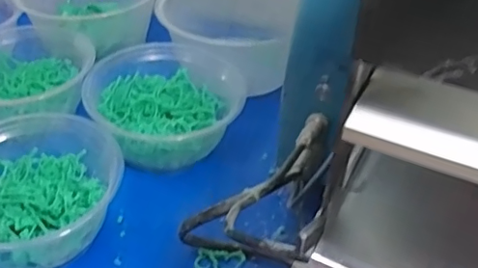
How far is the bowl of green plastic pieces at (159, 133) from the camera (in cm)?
48.5
